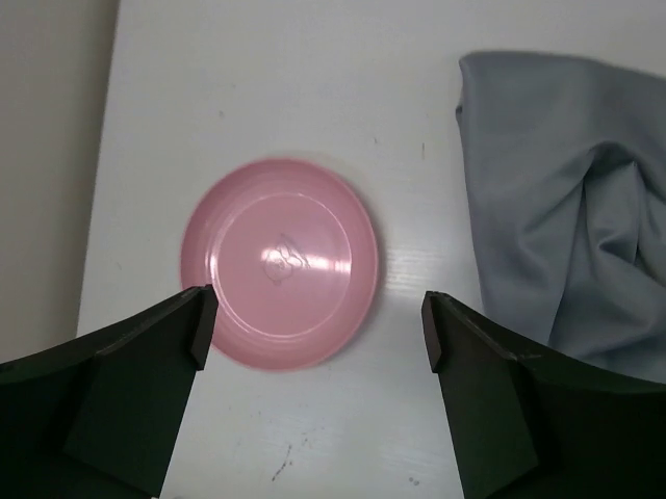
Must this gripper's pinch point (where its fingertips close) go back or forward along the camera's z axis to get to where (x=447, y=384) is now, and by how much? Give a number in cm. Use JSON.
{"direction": "back", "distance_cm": 2.4}

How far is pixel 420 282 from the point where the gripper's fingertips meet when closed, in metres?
0.23

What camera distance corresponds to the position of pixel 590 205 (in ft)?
0.95

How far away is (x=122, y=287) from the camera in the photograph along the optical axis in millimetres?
453

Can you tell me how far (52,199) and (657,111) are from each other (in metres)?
0.56

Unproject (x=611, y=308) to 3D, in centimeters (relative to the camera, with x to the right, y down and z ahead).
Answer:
(19.8, 3.9, 28.7)

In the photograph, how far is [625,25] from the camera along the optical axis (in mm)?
335

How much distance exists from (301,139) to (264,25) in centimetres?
13.4

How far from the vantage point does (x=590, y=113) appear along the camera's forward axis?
11.42 inches

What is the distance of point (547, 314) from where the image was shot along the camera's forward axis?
11.98 inches

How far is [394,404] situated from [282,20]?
39.7 centimetres

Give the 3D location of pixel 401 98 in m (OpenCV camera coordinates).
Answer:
(0.064, -0.146, 0.383)

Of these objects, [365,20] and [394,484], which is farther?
[365,20]

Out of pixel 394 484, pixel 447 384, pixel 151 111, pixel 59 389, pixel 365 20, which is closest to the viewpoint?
pixel 59 389

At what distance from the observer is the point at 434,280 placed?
364mm

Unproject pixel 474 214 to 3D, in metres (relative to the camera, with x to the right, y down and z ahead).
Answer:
(0.113, -0.031, 0.326)

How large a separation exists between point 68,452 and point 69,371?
0.01 meters

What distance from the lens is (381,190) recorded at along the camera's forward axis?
382mm

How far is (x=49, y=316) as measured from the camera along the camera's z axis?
1.514 ft

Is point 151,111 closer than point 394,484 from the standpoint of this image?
No

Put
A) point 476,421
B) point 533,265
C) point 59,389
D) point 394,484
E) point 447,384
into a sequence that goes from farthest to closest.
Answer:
point 394,484 → point 533,265 → point 447,384 → point 476,421 → point 59,389

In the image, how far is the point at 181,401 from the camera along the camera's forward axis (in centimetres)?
12.7

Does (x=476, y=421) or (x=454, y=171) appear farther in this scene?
(x=454, y=171)

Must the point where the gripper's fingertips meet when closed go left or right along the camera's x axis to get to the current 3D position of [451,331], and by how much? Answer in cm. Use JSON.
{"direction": "right", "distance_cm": 4.2}

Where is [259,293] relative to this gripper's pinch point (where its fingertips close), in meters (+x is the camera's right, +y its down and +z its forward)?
(-0.066, 0.023, 0.253)

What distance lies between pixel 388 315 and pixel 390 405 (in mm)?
81

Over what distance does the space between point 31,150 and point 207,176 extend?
0.604 ft
